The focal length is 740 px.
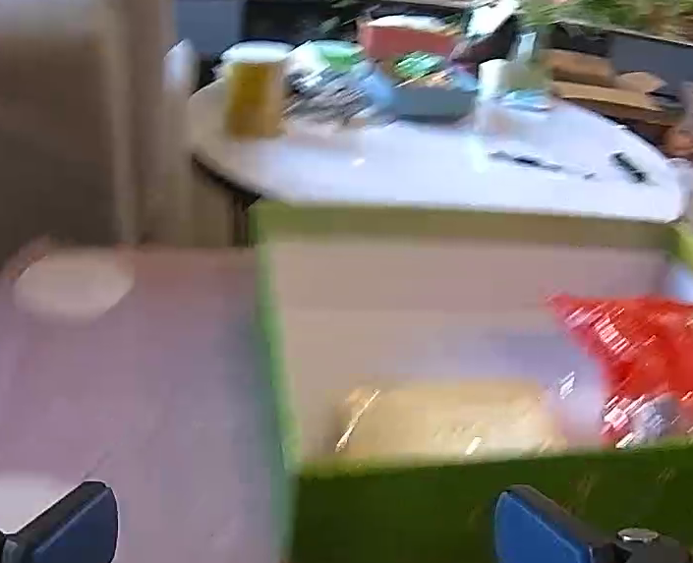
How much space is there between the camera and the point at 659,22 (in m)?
2.604

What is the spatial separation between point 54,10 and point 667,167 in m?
0.989

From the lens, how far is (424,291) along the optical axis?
0.442 metres

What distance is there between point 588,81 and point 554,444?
2.406 m

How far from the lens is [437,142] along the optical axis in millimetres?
1050

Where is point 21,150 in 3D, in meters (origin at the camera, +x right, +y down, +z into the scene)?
(-0.229, -0.095, 0.481)

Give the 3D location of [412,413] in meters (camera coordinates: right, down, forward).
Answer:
(0.030, 0.058, 0.324)

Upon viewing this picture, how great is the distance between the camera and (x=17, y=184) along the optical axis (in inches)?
20.01

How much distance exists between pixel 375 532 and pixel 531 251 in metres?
0.248

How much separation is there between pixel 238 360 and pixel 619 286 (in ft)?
0.833

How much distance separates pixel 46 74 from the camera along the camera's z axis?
432mm

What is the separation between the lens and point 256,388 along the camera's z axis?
371mm

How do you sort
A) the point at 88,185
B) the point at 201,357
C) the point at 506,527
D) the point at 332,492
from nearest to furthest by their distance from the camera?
the point at 506,527
the point at 332,492
the point at 201,357
the point at 88,185

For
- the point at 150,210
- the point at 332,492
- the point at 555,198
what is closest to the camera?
the point at 332,492

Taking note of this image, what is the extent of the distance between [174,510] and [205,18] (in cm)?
223.3

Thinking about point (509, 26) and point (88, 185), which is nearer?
point (88, 185)

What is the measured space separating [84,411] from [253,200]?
547 mm

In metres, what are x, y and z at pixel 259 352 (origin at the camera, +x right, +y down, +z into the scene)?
(-0.048, 0.038, 0.399)

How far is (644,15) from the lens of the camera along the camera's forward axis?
8.462 ft

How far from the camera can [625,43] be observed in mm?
2564

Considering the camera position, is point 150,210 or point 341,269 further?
point 150,210

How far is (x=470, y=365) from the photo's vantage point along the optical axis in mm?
408

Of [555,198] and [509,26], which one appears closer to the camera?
[555,198]
